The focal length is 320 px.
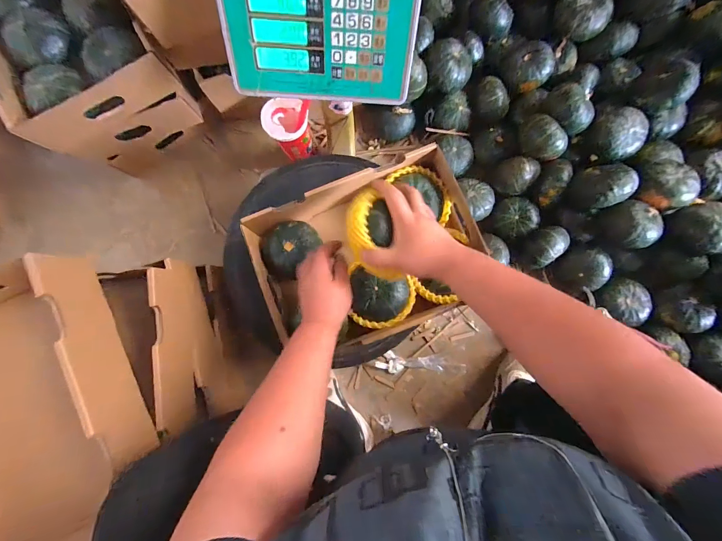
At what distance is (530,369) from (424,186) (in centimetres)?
32.9

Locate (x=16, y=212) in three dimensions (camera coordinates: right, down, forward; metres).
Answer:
(-0.799, -0.136, 0.740)

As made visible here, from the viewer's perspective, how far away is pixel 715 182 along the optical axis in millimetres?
629

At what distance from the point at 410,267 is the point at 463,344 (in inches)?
15.42

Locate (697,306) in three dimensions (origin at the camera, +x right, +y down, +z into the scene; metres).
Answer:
(0.634, 0.068, 0.599)

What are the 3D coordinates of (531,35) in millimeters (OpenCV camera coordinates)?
(367, -508, 685)

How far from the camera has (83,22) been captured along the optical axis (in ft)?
1.729

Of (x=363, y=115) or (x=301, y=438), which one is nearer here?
(x=301, y=438)

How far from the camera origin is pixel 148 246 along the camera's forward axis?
0.790 m

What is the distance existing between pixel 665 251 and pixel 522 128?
1.203 feet

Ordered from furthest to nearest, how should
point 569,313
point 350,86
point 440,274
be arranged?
point 350,86 > point 440,274 > point 569,313

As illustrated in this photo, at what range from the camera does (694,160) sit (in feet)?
2.141

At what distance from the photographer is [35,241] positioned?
2.492ft

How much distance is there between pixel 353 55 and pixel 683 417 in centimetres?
49.1

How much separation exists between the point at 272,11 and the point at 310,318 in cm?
37.7

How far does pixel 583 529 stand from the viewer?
156mm

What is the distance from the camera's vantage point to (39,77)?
20.45 inches

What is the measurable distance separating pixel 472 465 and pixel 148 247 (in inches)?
33.69

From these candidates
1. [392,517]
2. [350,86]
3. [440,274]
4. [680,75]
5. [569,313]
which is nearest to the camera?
[392,517]

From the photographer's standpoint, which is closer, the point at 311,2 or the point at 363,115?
the point at 311,2

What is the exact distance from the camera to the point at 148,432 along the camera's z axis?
427 mm

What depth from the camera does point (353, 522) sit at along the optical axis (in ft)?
0.613

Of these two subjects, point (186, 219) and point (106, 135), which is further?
point (186, 219)
